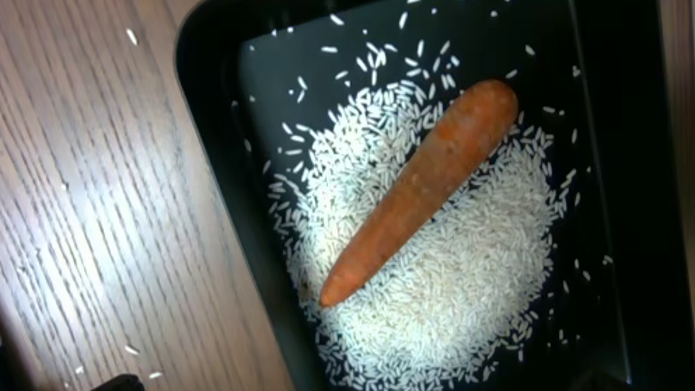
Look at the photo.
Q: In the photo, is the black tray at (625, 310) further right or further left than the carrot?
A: Right.
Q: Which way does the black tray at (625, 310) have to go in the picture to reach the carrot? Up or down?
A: Up.
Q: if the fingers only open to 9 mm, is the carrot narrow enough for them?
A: No.
